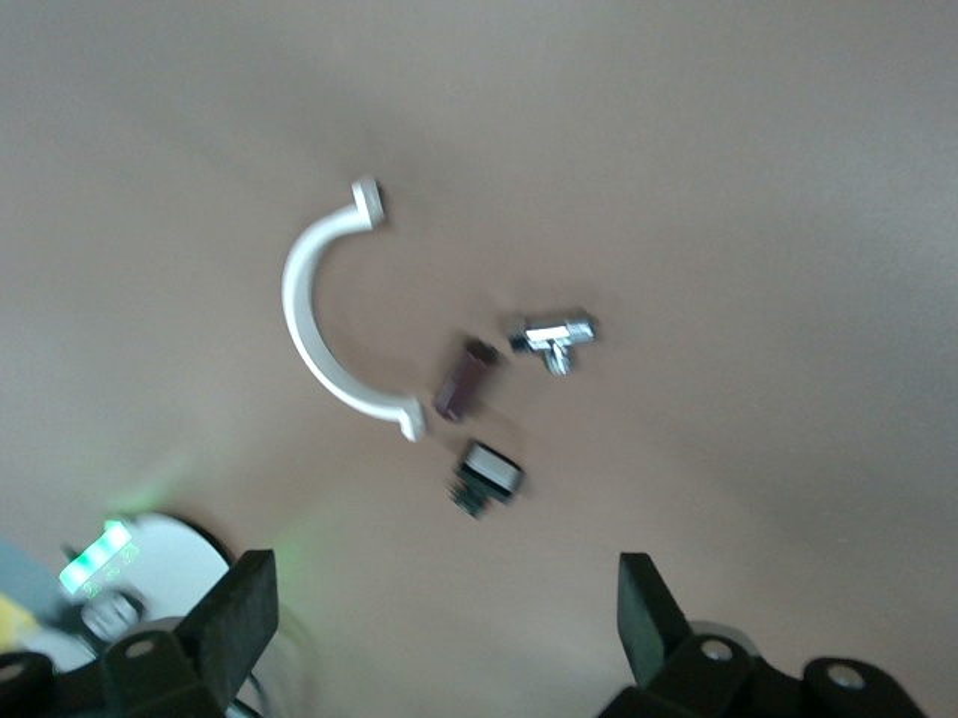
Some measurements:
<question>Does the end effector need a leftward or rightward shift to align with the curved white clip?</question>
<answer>Left.</answer>
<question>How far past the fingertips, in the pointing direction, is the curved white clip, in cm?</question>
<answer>30.3 cm.</answer>
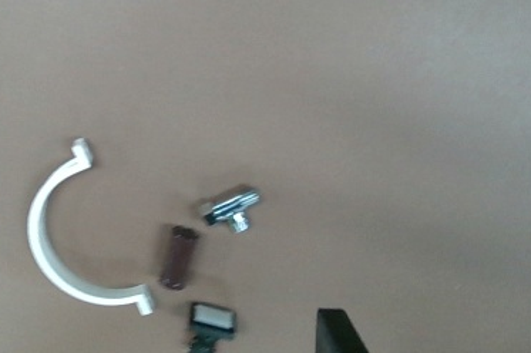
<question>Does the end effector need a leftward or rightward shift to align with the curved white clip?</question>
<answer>Left.</answer>
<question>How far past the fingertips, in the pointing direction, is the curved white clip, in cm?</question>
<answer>41.3 cm.</answer>
